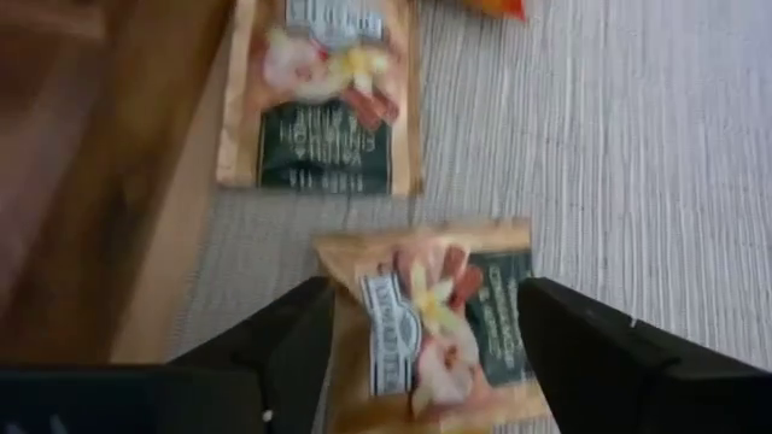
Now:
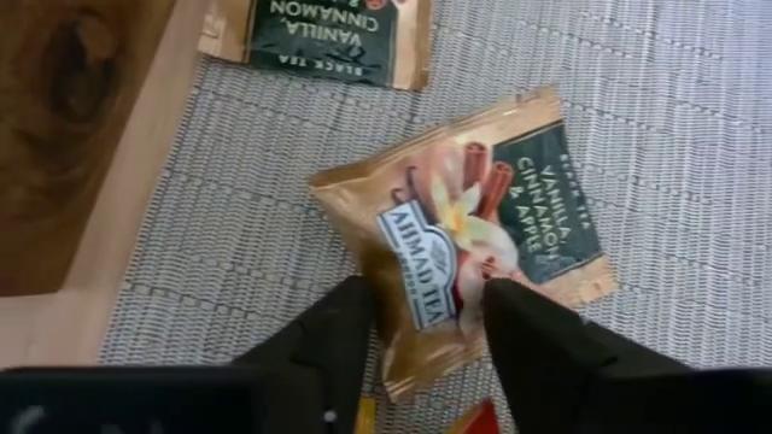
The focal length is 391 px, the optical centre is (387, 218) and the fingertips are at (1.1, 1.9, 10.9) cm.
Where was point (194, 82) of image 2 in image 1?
[210, 210]
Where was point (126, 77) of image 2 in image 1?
[152, 213]
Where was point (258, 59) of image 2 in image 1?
[269, 184]
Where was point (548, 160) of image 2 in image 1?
[514, 277]
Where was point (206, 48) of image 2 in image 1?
[221, 178]
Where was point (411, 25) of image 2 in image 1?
[404, 140]
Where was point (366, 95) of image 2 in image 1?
[367, 205]
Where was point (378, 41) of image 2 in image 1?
[376, 157]
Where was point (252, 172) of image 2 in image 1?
[268, 287]
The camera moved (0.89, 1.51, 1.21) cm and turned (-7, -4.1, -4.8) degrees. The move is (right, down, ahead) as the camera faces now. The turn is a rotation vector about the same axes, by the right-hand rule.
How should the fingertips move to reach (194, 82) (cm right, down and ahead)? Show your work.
Match in image 1: (210, 210)
Lens distortion: small
Without the rotation = (210, 210) rotated by (7, 4.1, 4.8) degrees = (244, 149)
Parallax in y = 149 - 82 = 67 px
Pixels from centre = 149 - 218 = -69 px
Depth = (focal length * move down - pixels from centre * move ahead) / parallax = (391 * 1.51 - (-69) * 1.21) / 67 = (590.41 - (-83.49)) / 67 = 673.9 / 67 = 10.1 cm
Right of the camera = (x - centre x) * depth / focal length = (194 - 387) * 10.1 / 391 = -5.0 cm
Down from the camera = (y - centre y) * depth / focal length = (82 - 218) * 10.1 / 391 = -3.5 cm
Offset = (right, down, depth) - fingertips = (-5.0, -3.5, 10.1) - (1.1, 1.9, 10.9) = (-6.1, -5.4, -0.8) cm
Between the fingers? no
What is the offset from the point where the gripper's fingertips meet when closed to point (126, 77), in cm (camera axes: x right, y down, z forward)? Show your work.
Match in image 1: (152, 213)
Lens distortion: small
Without the rotation = (152, 213) rotated by (7, 4.1, 4.8) degrees = (189, 148)
Parallax in y = 148 - 77 = 71 px
Pixels from centre = 148 - 218 = -70 px
Depth = (focal length * move down - pixels from centre * move ahead) / parallax = (391 * 1.51 - (-70) * 1.21) / 71 = (590.41 - (-84.7)) / 71 = 675.11 / 71 = 9.5 cm
Right of the camera ~ -6.5 cm
Down from the camera ~ -3.5 cm
Offset = (right, down, depth) - fingertips = (-6.5, -3.5, 9.5) - (1.1, 1.9, 10.9) = (-7.6, -5.4, -1.4) cm
Between the fingers? no
